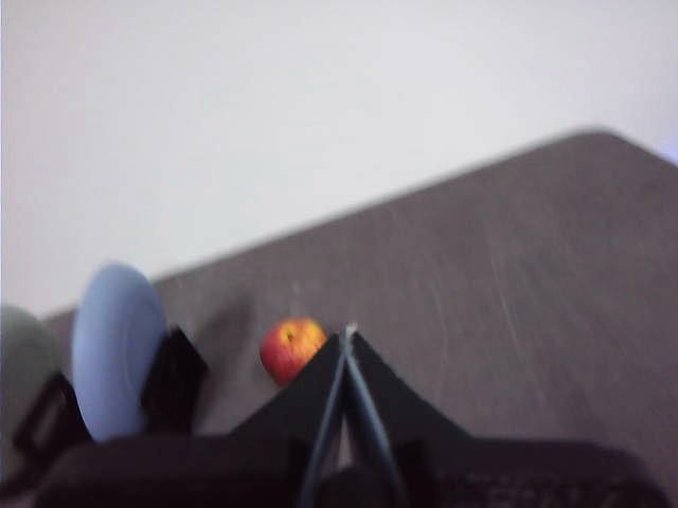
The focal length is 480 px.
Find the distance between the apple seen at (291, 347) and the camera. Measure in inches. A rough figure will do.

The camera is 19 inches from the apple seen at (291, 347).

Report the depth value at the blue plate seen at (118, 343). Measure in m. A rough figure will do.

Approximately 0.45 meters.

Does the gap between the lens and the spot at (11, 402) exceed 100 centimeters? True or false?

false

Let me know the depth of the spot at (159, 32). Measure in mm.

Close to 671 millimeters.

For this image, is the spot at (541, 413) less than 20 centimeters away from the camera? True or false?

false

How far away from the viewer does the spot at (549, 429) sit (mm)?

It's 399 millimeters away.

